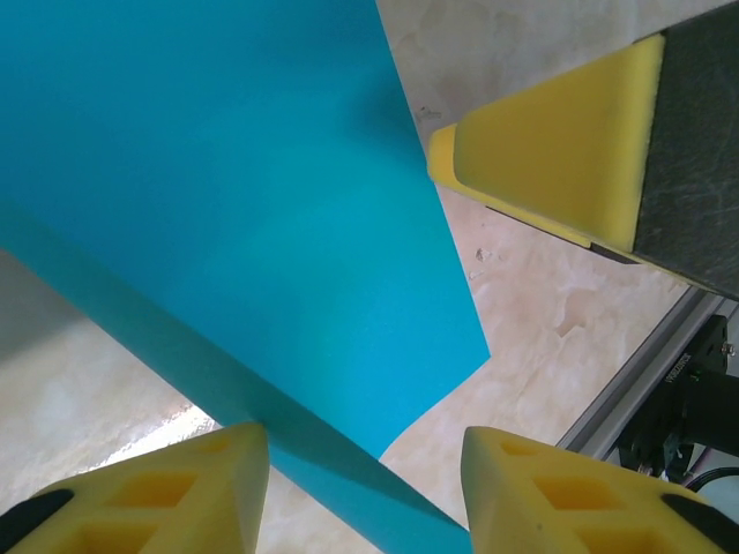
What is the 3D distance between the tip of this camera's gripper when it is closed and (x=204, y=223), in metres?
0.084

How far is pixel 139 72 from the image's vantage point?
0.122 m

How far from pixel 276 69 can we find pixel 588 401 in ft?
0.923

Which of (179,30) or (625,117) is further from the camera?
(179,30)

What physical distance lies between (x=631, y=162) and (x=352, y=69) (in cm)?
11.8

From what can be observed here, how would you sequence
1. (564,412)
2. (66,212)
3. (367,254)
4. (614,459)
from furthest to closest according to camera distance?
1. (614,459)
2. (564,412)
3. (367,254)
4. (66,212)

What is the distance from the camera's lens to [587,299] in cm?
28.4

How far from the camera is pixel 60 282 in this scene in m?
0.117

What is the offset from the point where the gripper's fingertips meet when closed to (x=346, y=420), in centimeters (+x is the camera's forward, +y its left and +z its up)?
(8.7, 0.7, -2.1)

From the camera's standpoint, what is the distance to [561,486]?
0.071m

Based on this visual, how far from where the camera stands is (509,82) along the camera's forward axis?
214 mm

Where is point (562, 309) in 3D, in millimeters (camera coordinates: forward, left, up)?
(269, -119, -17)

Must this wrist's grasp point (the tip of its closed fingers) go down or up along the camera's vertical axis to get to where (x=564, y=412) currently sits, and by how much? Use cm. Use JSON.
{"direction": "down", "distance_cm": 4.9}

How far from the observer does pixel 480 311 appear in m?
0.223

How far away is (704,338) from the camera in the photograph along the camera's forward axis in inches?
15.60

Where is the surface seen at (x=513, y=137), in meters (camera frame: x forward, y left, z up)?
(0.088, -0.029, 0.028)

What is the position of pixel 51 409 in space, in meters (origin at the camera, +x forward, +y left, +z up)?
(0.120, 0.083, -0.034)

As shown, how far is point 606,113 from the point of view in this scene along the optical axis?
0.070m

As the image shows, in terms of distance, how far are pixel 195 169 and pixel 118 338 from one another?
54 millimetres

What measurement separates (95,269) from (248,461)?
0.248 ft

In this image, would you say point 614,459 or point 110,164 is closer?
point 110,164

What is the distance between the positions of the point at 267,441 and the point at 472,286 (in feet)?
0.480

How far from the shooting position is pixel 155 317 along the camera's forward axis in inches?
5.21

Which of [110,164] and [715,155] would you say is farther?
[110,164]

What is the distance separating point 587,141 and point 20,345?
136mm

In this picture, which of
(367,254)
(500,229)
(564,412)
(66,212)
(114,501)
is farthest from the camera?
(564,412)

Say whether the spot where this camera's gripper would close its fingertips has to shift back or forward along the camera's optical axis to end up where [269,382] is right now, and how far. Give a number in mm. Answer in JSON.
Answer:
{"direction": "forward", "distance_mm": 65}
